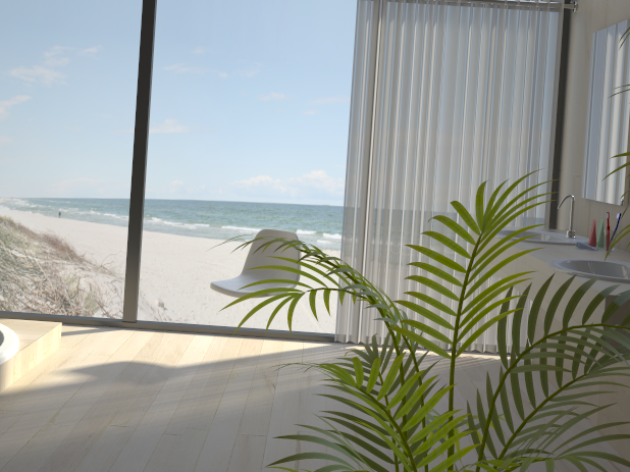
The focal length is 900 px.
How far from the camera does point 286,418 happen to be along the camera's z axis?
392 centimetres

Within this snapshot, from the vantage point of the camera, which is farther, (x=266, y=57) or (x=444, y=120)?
(x=266, y=57)

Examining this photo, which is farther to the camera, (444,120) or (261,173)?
(261,173)

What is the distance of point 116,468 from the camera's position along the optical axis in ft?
10.6

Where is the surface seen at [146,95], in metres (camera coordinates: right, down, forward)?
(-1.00, -0.84, 5.30)

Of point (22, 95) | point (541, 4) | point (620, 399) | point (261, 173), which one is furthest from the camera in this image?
point (261, 173)

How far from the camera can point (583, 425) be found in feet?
13.5

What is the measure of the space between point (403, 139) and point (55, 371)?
2.28 meters

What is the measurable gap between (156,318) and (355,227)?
35.9 ft

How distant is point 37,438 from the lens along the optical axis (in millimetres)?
3455

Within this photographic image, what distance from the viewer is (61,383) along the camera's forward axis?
4193 mm

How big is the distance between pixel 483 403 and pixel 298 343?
1348 millimetres

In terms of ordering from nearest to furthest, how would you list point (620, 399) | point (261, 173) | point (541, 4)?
point (620, 399)
point (541, 4)
point (261, 173)

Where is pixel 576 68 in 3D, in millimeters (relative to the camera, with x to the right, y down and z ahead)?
(1478, -945, 5064)

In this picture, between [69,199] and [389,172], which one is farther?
[69,199]

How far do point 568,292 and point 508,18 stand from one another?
2.47 m

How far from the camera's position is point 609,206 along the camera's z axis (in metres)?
4.42

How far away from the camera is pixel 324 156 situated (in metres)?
15.5

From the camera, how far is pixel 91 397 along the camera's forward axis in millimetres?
4026

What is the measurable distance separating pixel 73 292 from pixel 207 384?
1151 cm

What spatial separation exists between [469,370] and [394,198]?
1055 millimetres

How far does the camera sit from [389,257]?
531 centimetres

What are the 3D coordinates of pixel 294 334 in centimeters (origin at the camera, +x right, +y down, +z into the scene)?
(-12, 58, 542)
